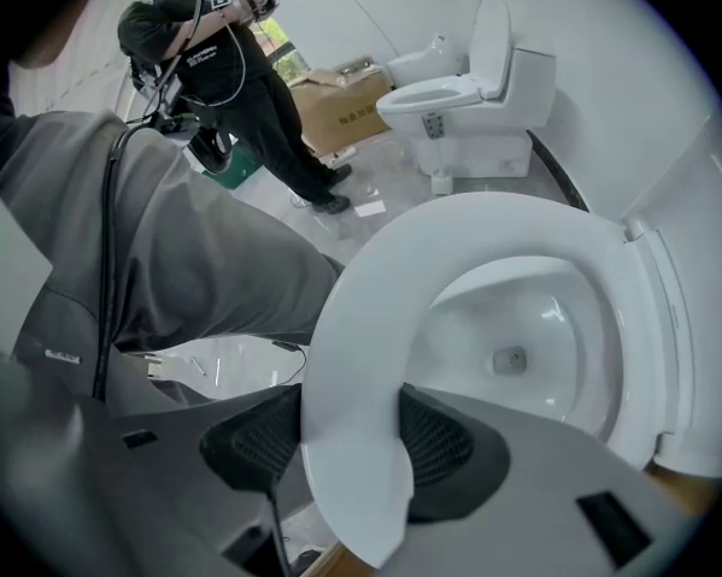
closer to viewer the toilet seat @ x=354, y=305 vs the surface at x=244, y=390	The toilet seat @ x=354, y=305.
closer to viewer the surface at x=219, y=352 vs the surface at x=293, y=365	The surface at x=293, y=365.
closer to viewer the surface at x=318, y=162 vs the surface at x=281, y=184	The surface at x=318, y=162.
distance from camera to the surface at x=369, y=154	115.8 centimetres.
direct distance the surface at x=369, y=154–the toilet seat @ x=354, y=305	144.9 centimetres.
sensor-to-surface at x=327, y=158 distance	133.2 centimetres.
spatial distance the surface at x=293, y=365 to the surface at x=244, y=390	41.5 centimetres.
